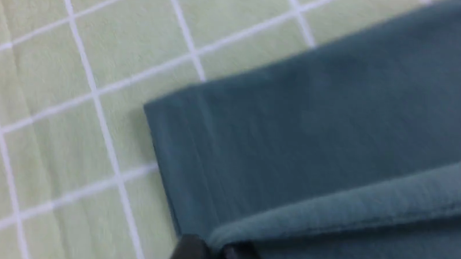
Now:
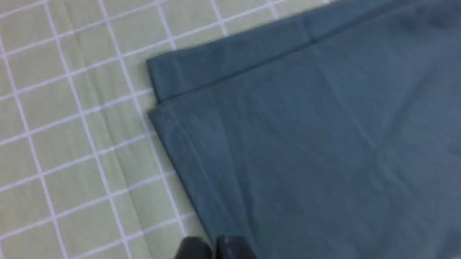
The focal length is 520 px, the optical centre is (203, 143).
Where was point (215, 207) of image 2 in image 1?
out of view
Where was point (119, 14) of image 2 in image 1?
[97, 5]
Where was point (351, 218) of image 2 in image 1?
out of view
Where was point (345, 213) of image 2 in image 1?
out of view
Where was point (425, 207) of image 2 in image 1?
out of view
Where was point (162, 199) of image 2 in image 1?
out of view
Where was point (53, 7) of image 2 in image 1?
out of view
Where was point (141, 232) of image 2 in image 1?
out of view
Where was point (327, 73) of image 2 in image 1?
out of view
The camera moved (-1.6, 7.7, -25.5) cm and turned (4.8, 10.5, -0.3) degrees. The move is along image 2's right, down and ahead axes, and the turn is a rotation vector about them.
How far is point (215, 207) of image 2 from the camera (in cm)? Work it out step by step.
Match in image 1: out of view, so can't triangulate
Depth ≈ 43.5 cm
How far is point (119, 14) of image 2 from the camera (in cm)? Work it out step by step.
Match in image 1: (97, 5)
Lens distortion: small
Without the rotation = (97, 5) rotated by (-4.8, -10.5, 0.3) degrees = (-4, 44)
Shift in x = -4 − 119 = -123 px
Pixels from centre = -4 − 203 = -207 px
Depth = (focal length × move right − pixels from centre × move ahead) ÷ shift = (520 × (-1.6) − (-207) × (-25.5)) ÷ (-123) = (-832 − 5278.5) ÷ (-123) = -6110.5 ÷ (-123) = 49.7 cm
